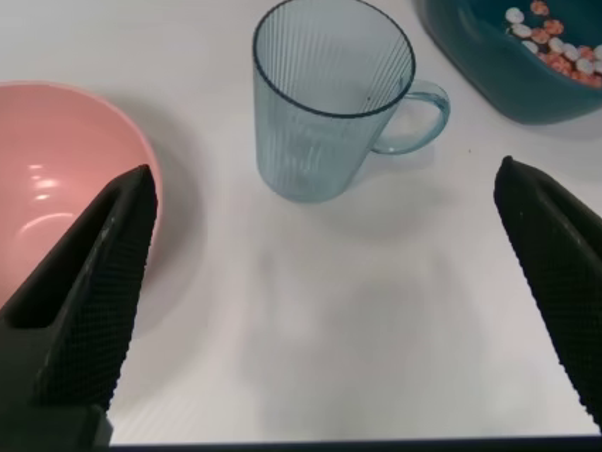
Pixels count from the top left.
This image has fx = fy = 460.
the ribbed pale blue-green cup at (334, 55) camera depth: 273 millimeters
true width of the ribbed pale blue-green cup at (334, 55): 96 millimeters
